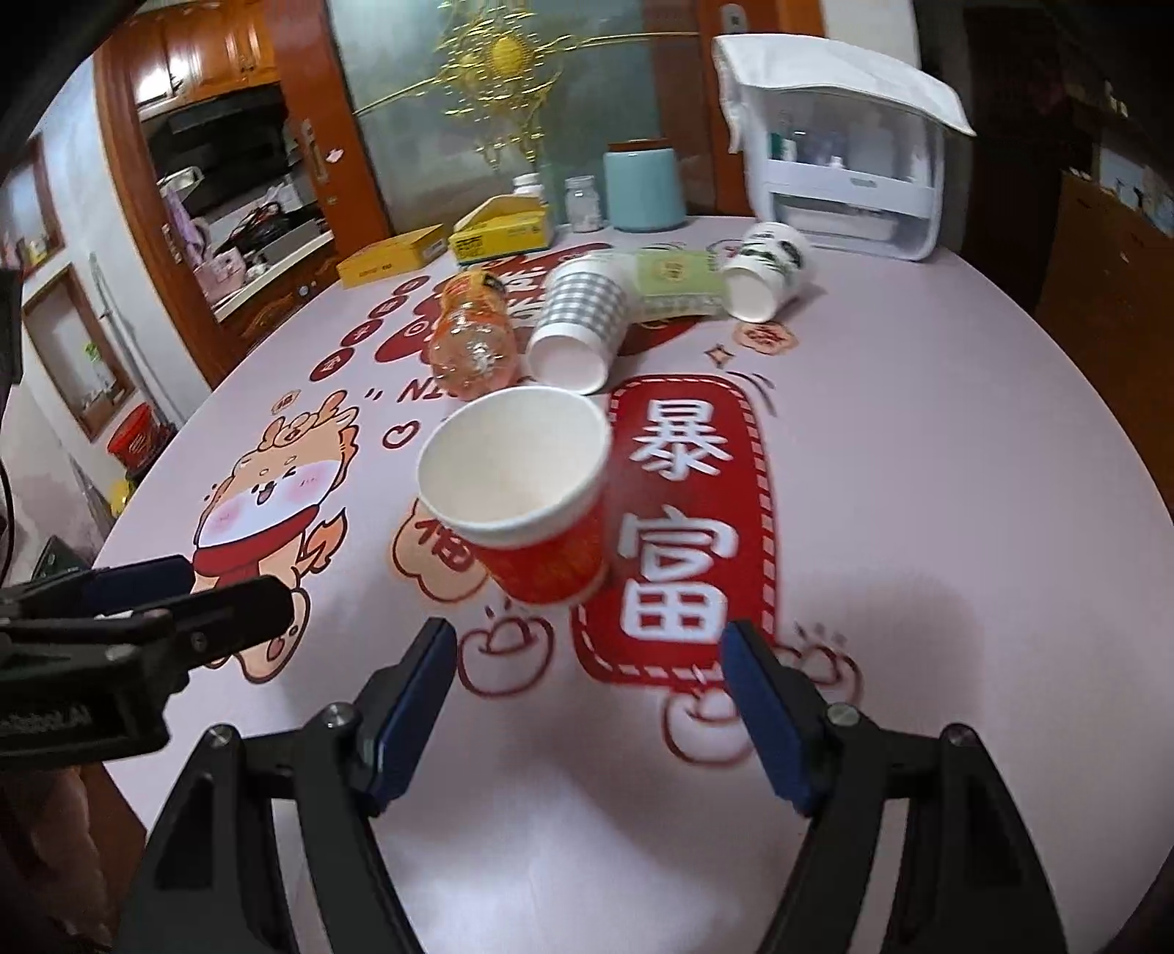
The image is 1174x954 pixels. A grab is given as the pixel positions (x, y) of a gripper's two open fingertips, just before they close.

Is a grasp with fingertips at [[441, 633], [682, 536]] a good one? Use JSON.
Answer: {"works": false, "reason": "slips"}

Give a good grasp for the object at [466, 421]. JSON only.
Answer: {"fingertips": [[432, 553], [633, 474]]}

